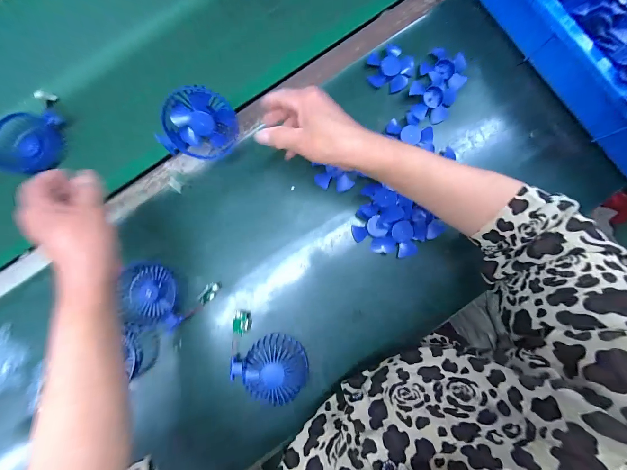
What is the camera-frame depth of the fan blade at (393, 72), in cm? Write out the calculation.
Opposite edges: (392, 44), (392, 93)
Actual span across the line of sight ≈ 7.6 cm
Span in the image = 93 − 44 = 49 px
Focal length ≈ 270 px
Distance from the camera = focal length × actual span / span in the image = 270 × 7.6 / 49 = 41.9 cm
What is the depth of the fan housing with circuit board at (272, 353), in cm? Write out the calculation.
Opposite edges: (237, 311), (291, 400)
Actual span across the line of sight ≈ 14.8 cm
Span in the image = √((291 − 237)² + (400 − 311)²) = 104 px
Distance from the camera = focal length × actual span / span in the image = 270 × 14.8 / 104 = 38.4 cm
